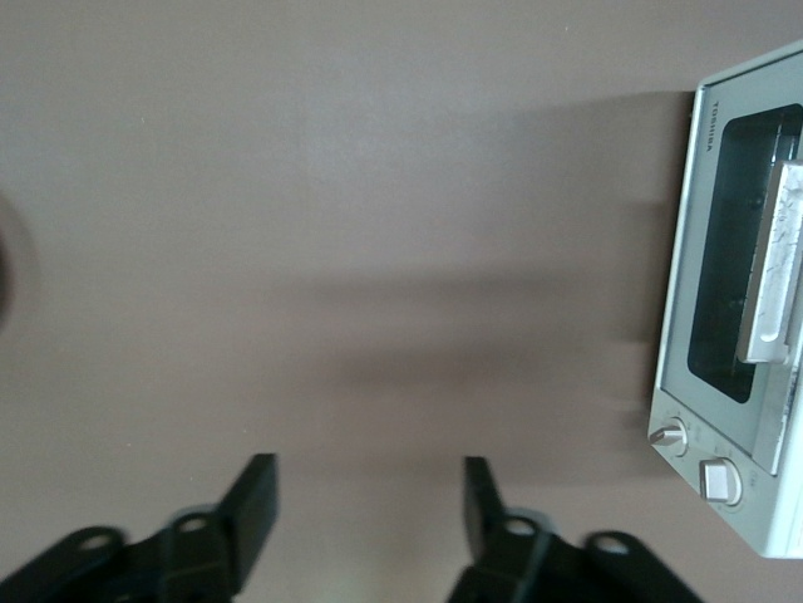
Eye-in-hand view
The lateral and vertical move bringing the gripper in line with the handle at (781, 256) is 26 cm right and 6 cm up.
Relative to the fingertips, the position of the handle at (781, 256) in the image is higher.
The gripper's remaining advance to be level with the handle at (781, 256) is 17 cm.
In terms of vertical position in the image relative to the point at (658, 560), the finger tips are further up.
